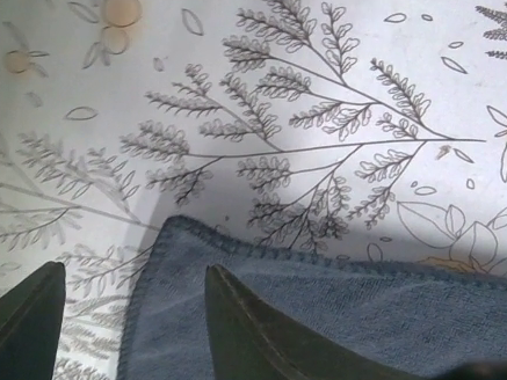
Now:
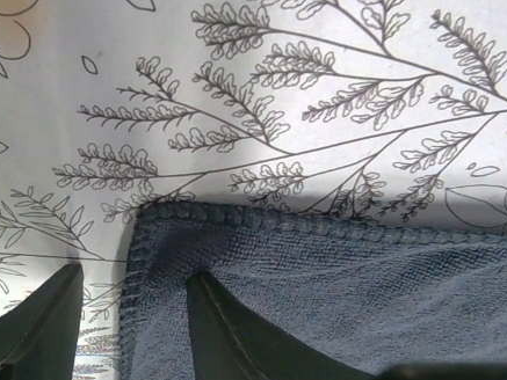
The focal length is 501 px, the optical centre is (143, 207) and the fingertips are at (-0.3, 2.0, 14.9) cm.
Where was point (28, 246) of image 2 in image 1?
[88, 200]
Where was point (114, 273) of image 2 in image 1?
[144, 239]
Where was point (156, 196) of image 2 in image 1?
[185, 171]
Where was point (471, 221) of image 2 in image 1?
[422, 238]
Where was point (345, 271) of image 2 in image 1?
[316, 279]
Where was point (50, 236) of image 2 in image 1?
[105, 194]
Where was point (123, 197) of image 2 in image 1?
[163, 168]
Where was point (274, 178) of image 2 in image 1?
[269, 169]
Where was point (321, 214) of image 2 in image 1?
[303, 211]
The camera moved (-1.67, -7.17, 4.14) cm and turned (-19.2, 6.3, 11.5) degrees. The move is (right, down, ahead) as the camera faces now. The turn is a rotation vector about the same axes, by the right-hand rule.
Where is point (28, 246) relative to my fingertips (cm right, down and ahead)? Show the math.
Match in image 1: (88, 200)
Lens distortion: small
With the camera's turn undone = (88, 200) rotated by (19.2, -6.3, -11.5) degrees = (8, 42)
Shift in y = 42 - 246 = -204 px
Pixels from centre = 42 - 207 = -165 px
Depth = (focal length * move down - pixels from centre * move ahead) / shift = (501 * (-7.17) - (-165) * 4.14) / (-204) = (-3592.17 - (-683.1)) / (-204) = -2909.07 / (-204) = 14.3 cm
Right of the camera = (x - centre x) * depth / focal length = (28 - 143) * 14.3 / 501 = -3.3 cm
Down from the camera = (y - centre y) * depth / focal length = (246 - 207) * 14.3 / 501 = 1.1 cm
Offset = (right, down, depth) - fingertips = (-3.3, 1.1, 14.3) - (-0.3, 2.0, 14.9) = (-3.0, -0.9, -0.6) cm
Between the fingers? maybe
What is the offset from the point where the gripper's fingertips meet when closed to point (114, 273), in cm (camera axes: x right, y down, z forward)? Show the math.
Match in image 1: (144, 239)
Lens distortion: small
With the camera's turn undone = (144, 239) rotated by (19.2, -6.3, -11.5) degrees = (77, 73)
Shift in y = 73 - 273 = -200 px
Pixels from centre = 73 - 207 = -134 px
Depth = (focal length * move down - pixels from centre * move ahead) / shift = (501 * (-7.17) - (-134) * 4.14) / (-200) = (-3592.17 - (-554.76)) / (-200) = -3037.41 / (-200) = 15.2 cm
Right of the camera = (x - centre x) * depth / focal length = (114 - 143) * 15.2 / 501 = -0.9 cm
Down from the camera = (y - centre y) * depth / focal length = (273 - 207) * 15.2 / 501 = 2.0 cm
Offset = (right, down, depth) - fingertips = (-0.9, 2.0, 15.2) - (-0.3, 2.0, 14.9) = (-0.6, 0.0, 0.3) cm
Between the fingers? yes
